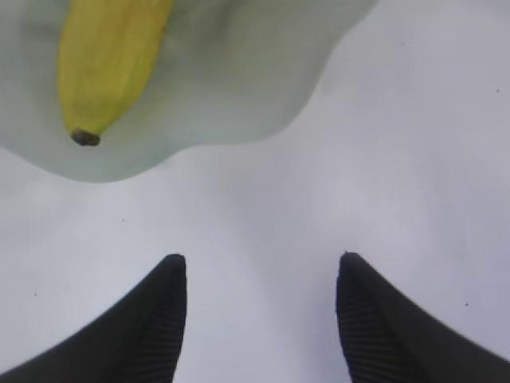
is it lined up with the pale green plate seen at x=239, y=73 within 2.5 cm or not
no
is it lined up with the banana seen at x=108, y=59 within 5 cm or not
no
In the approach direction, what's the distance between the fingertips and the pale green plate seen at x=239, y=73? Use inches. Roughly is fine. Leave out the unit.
4
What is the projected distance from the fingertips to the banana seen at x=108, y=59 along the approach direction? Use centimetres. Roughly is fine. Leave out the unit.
5
